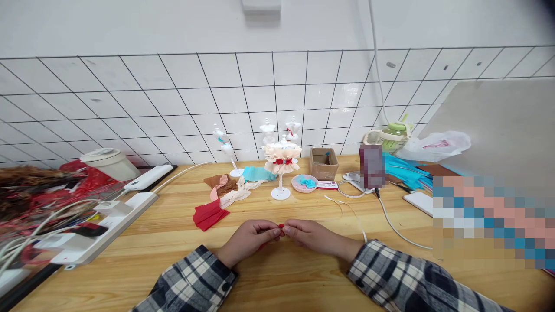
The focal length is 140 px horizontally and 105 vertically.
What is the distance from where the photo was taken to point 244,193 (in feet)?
1.418

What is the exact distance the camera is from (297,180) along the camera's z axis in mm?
482

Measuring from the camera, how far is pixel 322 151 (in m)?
0.568

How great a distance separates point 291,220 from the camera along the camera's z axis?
0.991 feet

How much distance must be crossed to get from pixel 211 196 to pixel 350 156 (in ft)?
2.097

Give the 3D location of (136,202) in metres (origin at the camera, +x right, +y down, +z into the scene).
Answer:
(-0.431, 0.175, 0.400)

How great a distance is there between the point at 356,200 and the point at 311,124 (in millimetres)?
464

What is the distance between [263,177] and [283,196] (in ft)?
0.432

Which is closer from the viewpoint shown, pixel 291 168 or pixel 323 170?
pixel 291 168

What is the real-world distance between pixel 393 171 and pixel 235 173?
0.605m

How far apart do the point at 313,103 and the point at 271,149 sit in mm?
325

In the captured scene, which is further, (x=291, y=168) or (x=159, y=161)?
(x=159, y=161)

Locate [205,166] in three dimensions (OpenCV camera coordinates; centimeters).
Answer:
(-35.2, 5.1, 61.9)

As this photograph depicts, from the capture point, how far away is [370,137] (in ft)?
2.058

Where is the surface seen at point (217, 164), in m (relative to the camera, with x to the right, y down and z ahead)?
(-0.307, 0.039, 0.638)

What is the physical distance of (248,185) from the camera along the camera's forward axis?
1.557ft

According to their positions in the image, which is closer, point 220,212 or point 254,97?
point 220,212

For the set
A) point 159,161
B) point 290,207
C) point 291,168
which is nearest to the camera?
point 291,168

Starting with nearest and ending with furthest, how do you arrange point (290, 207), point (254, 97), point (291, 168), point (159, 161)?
point (291, 168), point (290, 207), point (254, 97), point (159, 161)

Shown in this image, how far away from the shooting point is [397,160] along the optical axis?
20.94 inches

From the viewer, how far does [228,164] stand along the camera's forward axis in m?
0.640

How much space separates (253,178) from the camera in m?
0.510

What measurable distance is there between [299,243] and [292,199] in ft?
0.537
